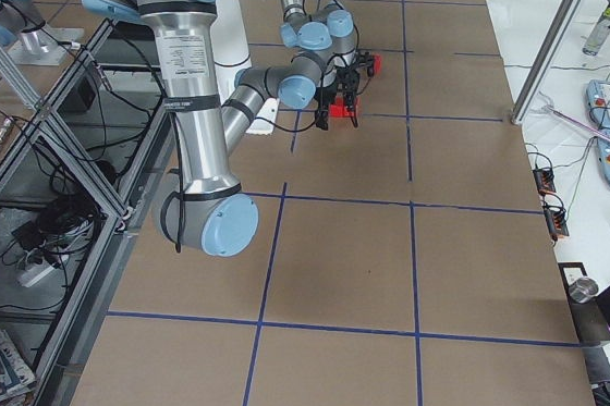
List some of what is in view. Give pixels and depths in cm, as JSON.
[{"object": "white power strip", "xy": [38, 271], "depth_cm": 188.4}, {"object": "plastic bottle", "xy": [609, 16], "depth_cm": 174.8}, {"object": "metal cup", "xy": [583, 288], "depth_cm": 108.9}, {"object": "stack of books", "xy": [11, 383], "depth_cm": 152.4}]
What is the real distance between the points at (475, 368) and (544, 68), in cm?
91.9
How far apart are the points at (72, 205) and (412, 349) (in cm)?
191.1
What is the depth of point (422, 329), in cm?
101.4
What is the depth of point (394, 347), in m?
0.99
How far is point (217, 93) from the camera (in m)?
0.67
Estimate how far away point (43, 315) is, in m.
1.79
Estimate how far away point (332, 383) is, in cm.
94.0
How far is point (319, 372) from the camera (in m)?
0.96
